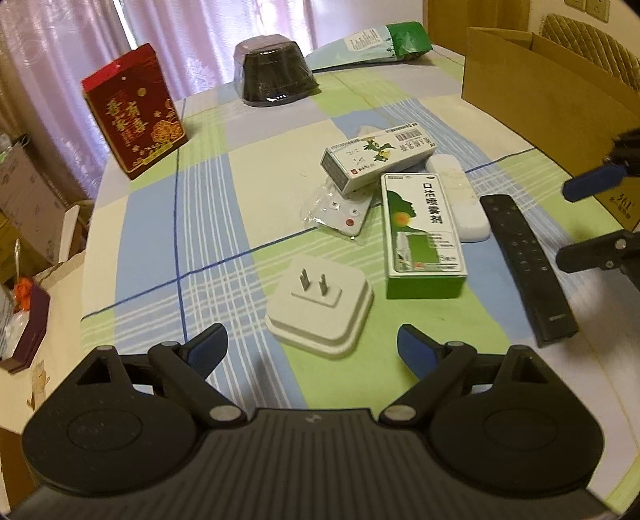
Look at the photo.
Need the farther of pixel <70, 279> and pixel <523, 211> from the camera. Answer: pixel <70, 279>
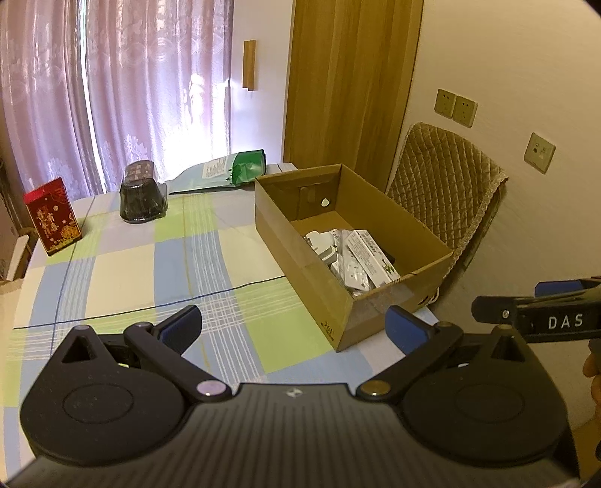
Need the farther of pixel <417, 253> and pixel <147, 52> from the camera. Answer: pixel <147, 52>
